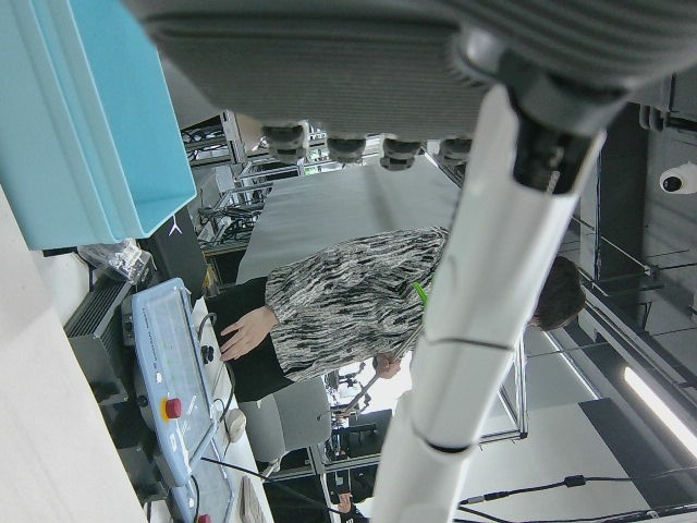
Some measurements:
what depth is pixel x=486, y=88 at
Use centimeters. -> 10.5
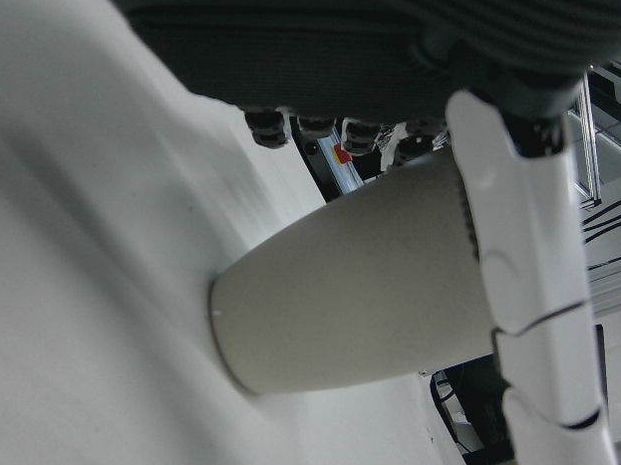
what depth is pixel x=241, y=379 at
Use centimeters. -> 17.5
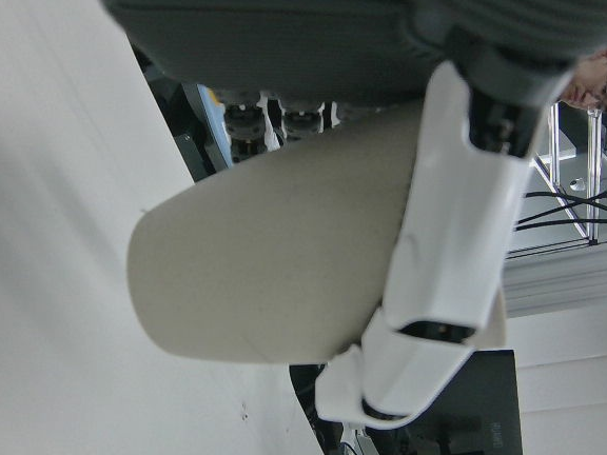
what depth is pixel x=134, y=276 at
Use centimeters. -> 13.6
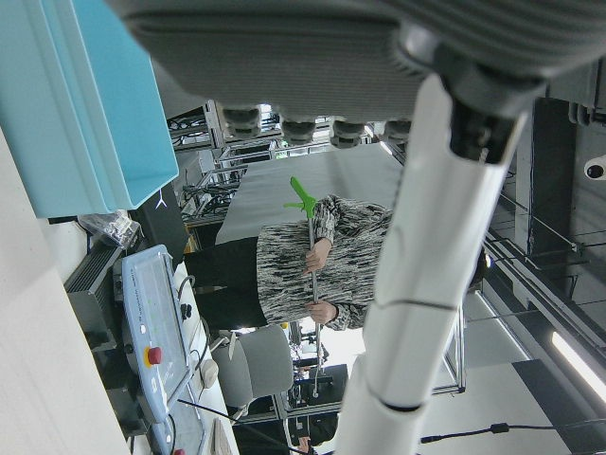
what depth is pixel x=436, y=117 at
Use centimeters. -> 10.2
